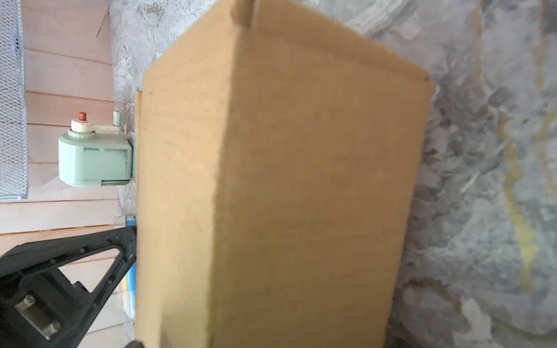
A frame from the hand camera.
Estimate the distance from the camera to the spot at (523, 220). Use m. 0.07 m.
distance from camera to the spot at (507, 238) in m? 0.08 m.
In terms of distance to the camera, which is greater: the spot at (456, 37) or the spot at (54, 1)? The spot at (54, 1).
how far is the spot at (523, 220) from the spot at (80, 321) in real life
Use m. 0.22 m.
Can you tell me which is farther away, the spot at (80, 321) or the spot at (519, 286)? The spot at (80, 321).
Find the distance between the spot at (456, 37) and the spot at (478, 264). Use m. 0.06 m.
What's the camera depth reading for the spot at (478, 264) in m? 0.08 m.
